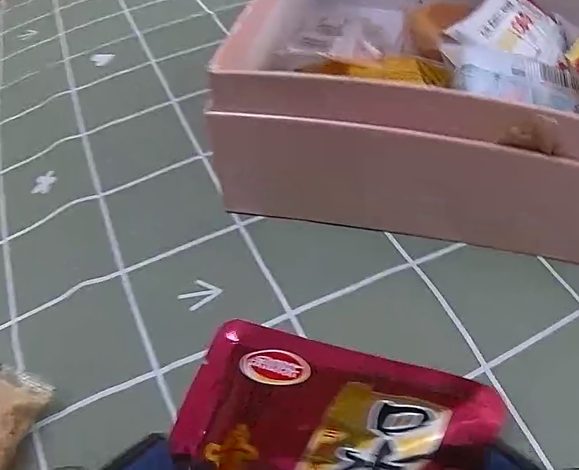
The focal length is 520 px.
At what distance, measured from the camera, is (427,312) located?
0.580 ft

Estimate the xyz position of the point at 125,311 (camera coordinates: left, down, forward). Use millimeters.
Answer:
(60, 27, 185)

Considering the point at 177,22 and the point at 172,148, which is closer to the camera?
the point at 172,148

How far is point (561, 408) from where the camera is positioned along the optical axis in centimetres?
15.0

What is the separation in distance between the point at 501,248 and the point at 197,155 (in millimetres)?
137

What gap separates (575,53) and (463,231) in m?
0.094

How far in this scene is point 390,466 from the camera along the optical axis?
4.31 inches

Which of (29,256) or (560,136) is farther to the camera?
(29,256)

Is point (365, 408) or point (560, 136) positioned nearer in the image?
point (365, 408)

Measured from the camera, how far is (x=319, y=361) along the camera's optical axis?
0.134 meters

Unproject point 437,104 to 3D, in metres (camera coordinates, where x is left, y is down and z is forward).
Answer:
(-0.044, -0.040, 0.151)

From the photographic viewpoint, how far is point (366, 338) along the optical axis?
172mm

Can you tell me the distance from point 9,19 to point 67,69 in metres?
0.144

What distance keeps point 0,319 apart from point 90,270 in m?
0.043

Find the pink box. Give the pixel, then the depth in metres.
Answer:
[455,175], 0.167 metres

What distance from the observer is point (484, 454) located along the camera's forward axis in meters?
0.112

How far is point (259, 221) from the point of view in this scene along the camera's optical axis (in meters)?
0.207

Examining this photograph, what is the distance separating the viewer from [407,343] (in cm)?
17.0
